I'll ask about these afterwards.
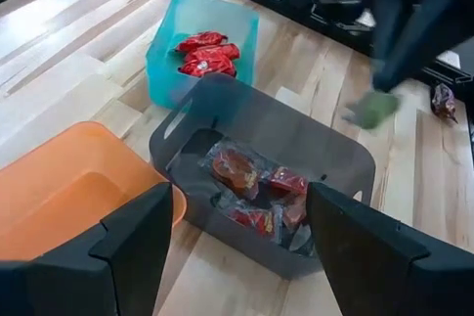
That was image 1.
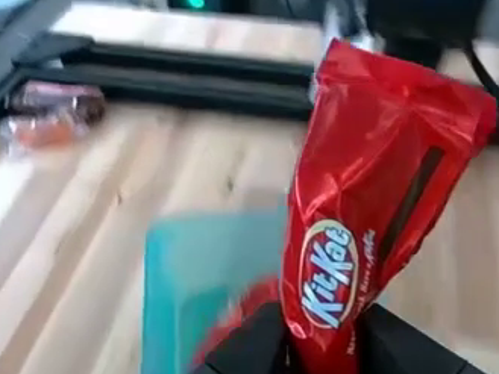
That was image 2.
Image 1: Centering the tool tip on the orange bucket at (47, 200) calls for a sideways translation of 7 in to the left.
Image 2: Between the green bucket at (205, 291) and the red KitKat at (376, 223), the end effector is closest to the red KitKat.
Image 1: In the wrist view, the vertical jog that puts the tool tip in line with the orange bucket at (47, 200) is 4 in down.
